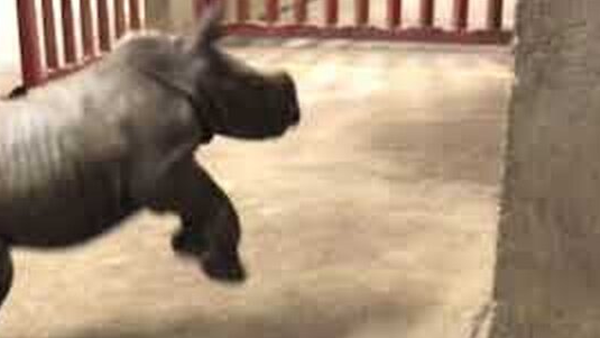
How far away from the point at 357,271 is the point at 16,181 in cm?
141

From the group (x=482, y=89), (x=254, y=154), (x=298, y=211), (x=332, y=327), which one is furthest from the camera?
(x=482, y=89)

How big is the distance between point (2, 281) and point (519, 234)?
4.11 ft

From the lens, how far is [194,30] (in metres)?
2.63

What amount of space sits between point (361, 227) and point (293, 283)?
576mm

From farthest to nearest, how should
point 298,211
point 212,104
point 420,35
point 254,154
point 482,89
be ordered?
point 420,35
point 482,89
point 254,154
point 298,211
point 212,104

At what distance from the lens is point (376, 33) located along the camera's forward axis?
24.2 feet

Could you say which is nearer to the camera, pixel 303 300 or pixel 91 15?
pixel 303 300

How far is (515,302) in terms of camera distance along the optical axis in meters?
2.84

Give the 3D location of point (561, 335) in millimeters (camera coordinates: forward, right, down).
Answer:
(2814, 637, 409)

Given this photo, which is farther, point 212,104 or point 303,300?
point 303,300

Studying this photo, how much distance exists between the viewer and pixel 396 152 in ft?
16.2

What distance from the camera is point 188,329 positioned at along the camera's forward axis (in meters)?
3.15

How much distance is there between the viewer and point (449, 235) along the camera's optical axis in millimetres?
3897

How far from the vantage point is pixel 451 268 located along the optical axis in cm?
359

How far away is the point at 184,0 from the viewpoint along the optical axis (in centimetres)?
755

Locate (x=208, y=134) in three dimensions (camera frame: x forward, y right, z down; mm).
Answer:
(2668, -220, -84)

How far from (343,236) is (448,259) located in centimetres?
40

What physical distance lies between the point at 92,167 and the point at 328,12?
526 cm

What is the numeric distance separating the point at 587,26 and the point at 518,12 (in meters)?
0.15

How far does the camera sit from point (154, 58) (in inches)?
103

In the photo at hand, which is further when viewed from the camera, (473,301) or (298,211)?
(298,211)

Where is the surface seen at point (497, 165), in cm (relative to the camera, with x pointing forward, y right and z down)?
(472, 81, -1)
